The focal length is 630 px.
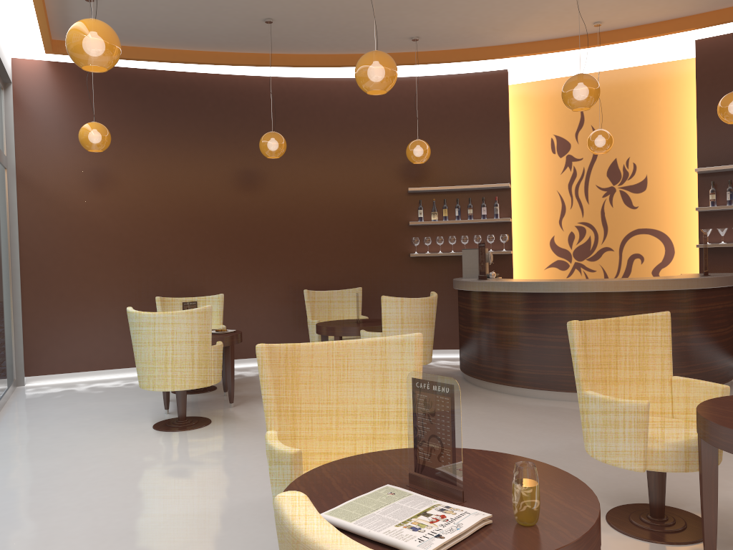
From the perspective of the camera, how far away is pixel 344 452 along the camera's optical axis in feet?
9.17

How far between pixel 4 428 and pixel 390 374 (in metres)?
4.21

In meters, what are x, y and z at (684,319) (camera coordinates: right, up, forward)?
(2.84, -0.40, 5.66)

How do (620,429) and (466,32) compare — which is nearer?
(620,429)

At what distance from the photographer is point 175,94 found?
8.00 metres

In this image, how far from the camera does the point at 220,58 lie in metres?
7.93

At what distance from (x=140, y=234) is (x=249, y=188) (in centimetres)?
148

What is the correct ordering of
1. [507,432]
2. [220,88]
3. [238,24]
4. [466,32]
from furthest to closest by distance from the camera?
[220,88]
[466,32]
[238,24]
[507,432]

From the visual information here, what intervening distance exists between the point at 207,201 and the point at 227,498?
5.19 m

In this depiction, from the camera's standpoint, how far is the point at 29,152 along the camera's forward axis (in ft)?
24.3

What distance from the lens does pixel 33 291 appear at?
743cm

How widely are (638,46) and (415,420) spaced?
751 cm

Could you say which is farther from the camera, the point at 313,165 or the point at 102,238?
the point at 313,165

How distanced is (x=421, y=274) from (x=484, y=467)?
6.66 meters

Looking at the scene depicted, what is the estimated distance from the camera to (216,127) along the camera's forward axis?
8.18 metres

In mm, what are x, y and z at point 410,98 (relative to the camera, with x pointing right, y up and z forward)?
(594, 2382, 8569)

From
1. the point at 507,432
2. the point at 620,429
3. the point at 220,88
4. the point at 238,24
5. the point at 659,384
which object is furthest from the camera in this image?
the point at 220,88

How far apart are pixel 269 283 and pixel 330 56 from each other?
3.04 meters

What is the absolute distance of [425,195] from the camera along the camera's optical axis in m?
8.58

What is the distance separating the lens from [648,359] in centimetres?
343

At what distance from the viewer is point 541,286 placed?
5.80 meters

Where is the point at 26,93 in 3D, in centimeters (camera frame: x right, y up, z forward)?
(-396, 211, 738)

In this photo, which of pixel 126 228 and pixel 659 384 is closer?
pixel 659 384
